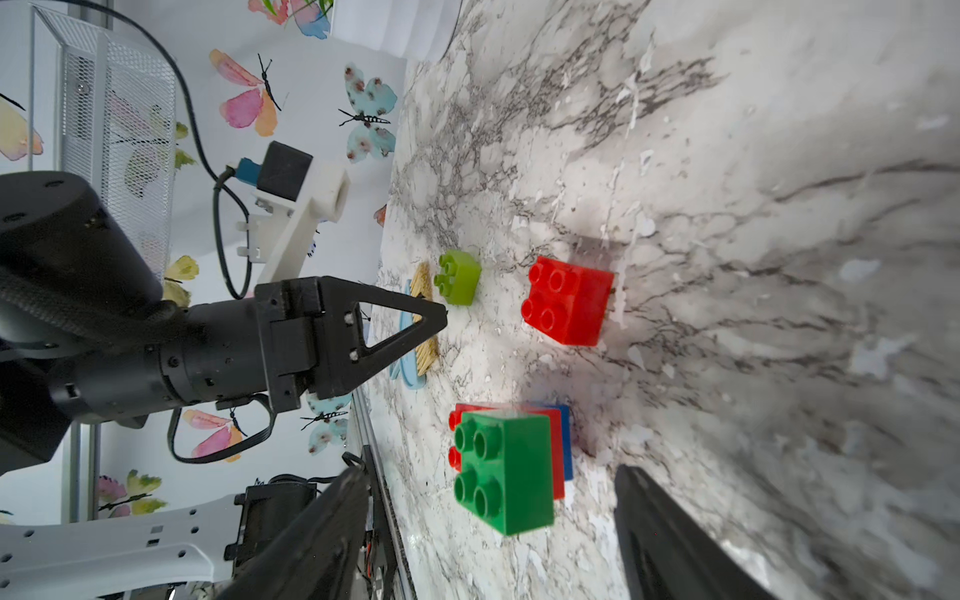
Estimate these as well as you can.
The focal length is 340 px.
Seen from the camera, the green brick located at (x=504, y=480) lies at a depth of 11 cm.
